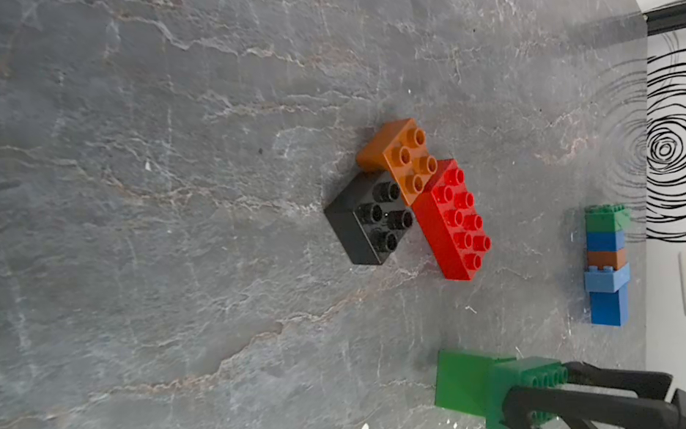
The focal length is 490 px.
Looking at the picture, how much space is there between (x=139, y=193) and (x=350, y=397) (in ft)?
0.431

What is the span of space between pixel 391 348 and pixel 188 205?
0.131 metres

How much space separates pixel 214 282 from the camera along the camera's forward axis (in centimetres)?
19.8

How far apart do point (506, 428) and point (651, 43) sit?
814 millimetres

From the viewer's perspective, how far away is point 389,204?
24.1cm

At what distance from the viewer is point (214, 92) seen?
20.1cm

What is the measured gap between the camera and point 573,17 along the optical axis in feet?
1.601

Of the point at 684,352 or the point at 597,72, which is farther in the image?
the point at 684,352

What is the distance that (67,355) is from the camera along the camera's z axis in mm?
165

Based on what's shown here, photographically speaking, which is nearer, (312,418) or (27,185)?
(27,185)

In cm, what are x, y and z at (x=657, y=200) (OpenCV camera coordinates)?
(53.6, -2.2, 74.7)

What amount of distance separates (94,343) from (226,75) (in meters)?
0.099

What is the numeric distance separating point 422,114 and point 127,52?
6.45 inches

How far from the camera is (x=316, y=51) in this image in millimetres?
236

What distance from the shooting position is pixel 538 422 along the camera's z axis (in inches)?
9.43

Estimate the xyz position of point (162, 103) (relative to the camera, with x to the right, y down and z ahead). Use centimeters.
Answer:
(-5.9, -3.6, 18.7)

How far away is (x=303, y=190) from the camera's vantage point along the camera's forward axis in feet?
0.750

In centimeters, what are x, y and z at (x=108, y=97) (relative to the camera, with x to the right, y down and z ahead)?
(-7.2, -3.5, 17.6)

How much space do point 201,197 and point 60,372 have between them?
0.066 meters

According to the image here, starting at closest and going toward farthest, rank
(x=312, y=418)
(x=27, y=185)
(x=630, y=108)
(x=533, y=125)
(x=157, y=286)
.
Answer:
(x=27, y=185)
(x=157, y=286)
(x=312, y=418)
(x=533, y=125)
(x=630, y=108)

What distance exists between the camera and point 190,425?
190mm

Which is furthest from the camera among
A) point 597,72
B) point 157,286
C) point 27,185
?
point 597,72

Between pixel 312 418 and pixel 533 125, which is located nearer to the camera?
pixel 312 418
